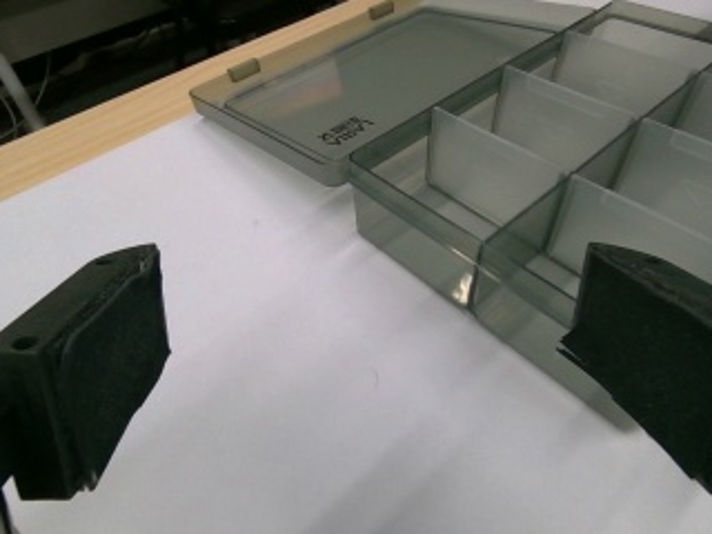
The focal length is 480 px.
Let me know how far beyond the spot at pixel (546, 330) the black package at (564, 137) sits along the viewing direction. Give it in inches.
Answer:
No black package visible
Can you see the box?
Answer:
Yes
